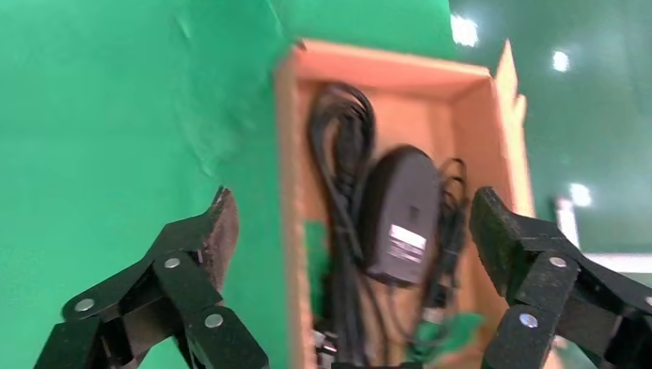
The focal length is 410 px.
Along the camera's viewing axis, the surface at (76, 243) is 23.9 cm out.
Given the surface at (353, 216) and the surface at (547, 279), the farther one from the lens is the surface at (353, 216).
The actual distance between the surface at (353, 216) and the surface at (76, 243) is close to 18.8 cm.
